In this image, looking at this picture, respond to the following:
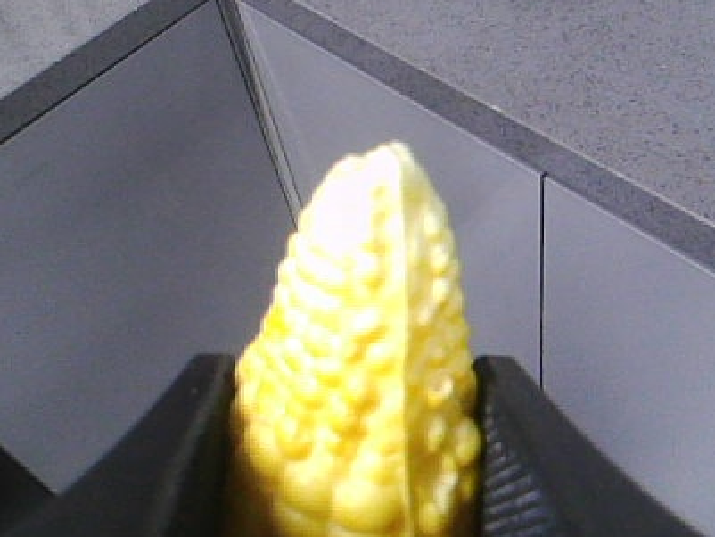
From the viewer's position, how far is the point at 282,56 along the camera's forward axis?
2.909ft

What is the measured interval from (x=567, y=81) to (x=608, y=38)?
0.057m

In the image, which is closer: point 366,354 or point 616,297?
point 366,354

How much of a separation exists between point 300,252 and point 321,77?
0.774 m

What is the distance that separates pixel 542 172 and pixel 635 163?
9.1 centimetres

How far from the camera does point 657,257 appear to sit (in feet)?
2.130

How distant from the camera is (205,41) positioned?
912mm

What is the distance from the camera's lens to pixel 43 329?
0.983 metres

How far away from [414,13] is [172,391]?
0.678 metres

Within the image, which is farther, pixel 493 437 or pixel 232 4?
pixel 232 4

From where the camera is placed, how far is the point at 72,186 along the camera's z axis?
2.929 ft

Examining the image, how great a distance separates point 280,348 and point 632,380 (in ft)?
2.487

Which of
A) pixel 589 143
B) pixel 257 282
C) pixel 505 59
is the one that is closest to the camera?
pixel 589 143

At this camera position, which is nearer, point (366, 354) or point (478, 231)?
point (366, 354)

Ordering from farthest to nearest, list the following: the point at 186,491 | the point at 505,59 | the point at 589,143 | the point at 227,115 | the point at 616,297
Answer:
1. the point at 227,115
2. the point at 616,297
3. the point at 505,59
4. the point at 589,143
5. the point at 186,491

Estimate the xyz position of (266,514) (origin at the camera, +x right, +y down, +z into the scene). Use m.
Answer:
(-0.011, 0.029, 0.106)

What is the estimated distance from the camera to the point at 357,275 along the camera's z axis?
0.327 feet

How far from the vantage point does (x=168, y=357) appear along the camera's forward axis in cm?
117.9

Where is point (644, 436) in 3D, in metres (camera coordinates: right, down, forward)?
(0.279, 0.162, 0.874)

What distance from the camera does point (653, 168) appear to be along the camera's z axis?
1.980ft

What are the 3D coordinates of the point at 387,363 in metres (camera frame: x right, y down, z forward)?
(0.003, 0.011, 0.100)

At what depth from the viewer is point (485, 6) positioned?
727mm

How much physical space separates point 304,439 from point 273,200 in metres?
1.066
